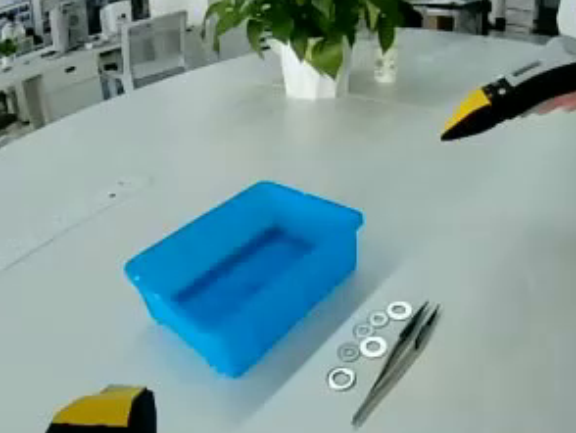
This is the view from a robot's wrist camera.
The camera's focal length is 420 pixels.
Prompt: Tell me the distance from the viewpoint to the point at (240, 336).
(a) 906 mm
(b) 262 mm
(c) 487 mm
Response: (b)

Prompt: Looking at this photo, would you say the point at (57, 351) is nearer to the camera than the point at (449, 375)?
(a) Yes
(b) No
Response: (b)

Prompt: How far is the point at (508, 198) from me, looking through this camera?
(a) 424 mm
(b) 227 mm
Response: (a)

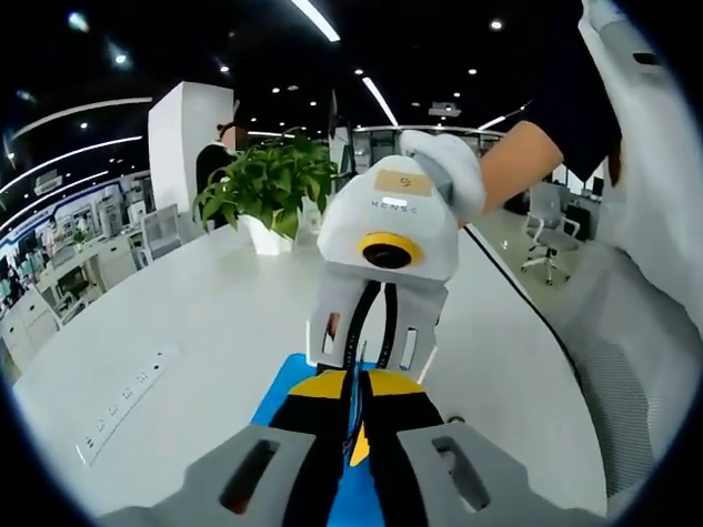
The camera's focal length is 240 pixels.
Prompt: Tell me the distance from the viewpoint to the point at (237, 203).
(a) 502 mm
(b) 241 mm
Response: (a)

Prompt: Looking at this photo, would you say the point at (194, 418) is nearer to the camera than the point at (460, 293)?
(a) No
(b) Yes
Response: (b)

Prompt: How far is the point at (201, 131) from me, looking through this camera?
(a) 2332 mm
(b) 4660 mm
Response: (a)

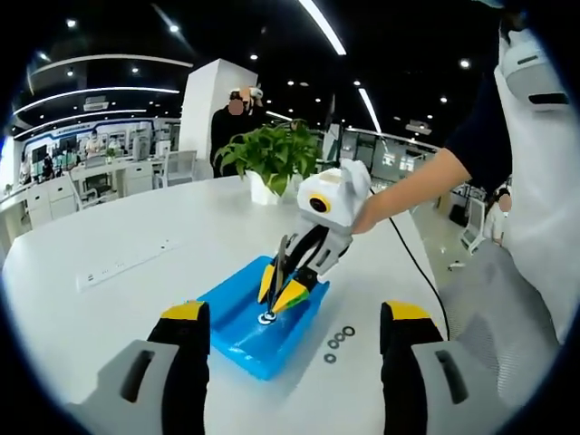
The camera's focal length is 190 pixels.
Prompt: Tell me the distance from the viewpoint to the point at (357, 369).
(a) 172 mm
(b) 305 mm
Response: (a)

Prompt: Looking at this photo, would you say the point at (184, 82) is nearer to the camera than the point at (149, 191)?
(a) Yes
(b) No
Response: (b)

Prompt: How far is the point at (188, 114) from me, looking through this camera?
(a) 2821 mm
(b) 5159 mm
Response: (a)

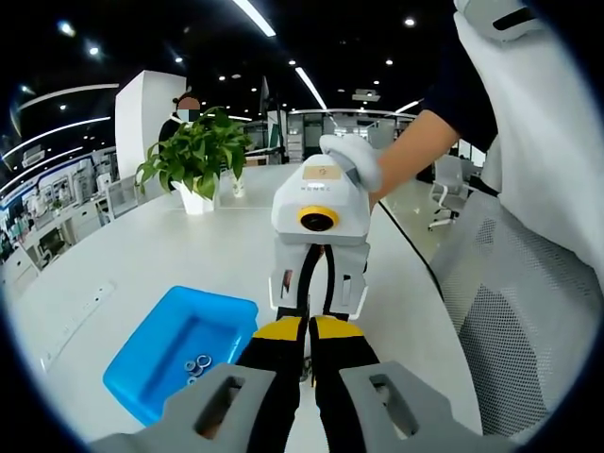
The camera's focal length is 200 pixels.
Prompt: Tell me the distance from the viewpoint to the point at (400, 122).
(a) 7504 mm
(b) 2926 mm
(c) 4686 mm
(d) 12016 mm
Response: (c)

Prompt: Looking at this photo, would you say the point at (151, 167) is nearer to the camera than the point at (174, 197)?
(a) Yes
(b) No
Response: (a)

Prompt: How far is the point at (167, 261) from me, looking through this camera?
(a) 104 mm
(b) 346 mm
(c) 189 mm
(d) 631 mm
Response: (b)

